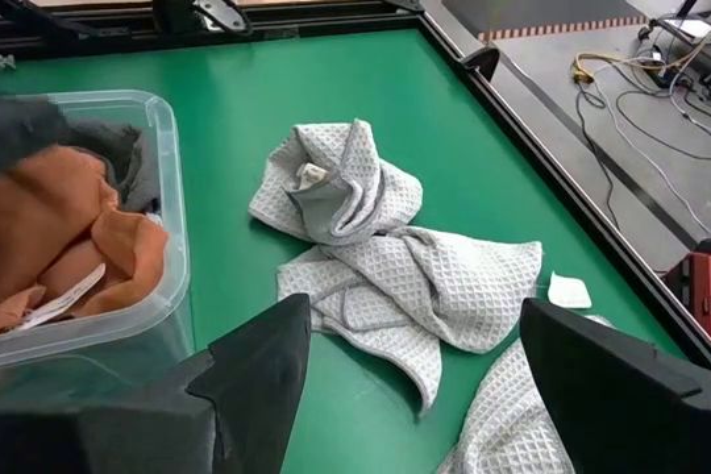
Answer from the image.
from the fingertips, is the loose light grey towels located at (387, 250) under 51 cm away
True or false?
True
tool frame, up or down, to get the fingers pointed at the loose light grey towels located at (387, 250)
Down
